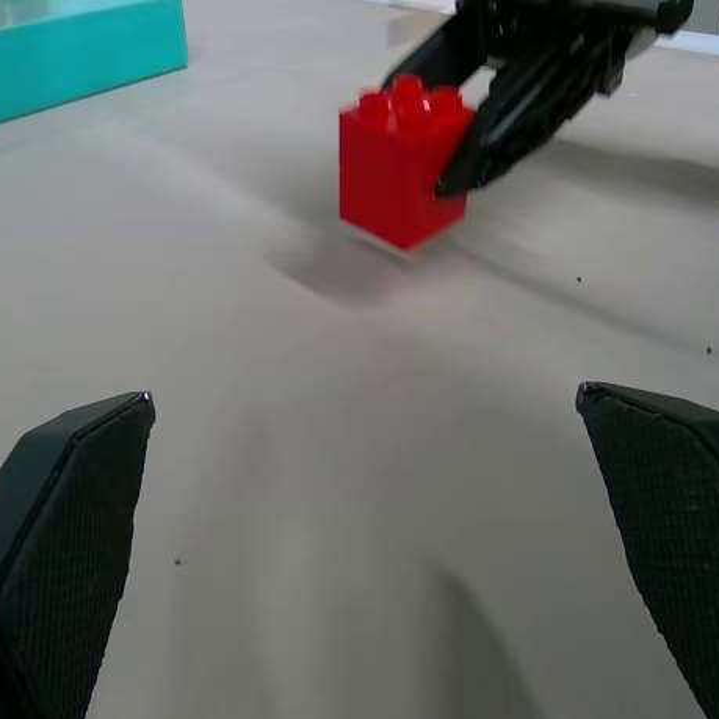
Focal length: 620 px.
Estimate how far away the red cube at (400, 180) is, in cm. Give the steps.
Physical size ≈ 5.1 cm
Endpoints: (394, 245), (410, 77)
Size in pixels = sqrt((410 - 394)^2 + (245 - 77)^2) = 169 px
Distance from the camera = focal length * physical size / size in pixels = 620 * 5.1 / 169 = 18.7 cm
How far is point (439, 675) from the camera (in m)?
0.11
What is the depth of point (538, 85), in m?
0.19
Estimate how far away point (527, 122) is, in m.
0.18
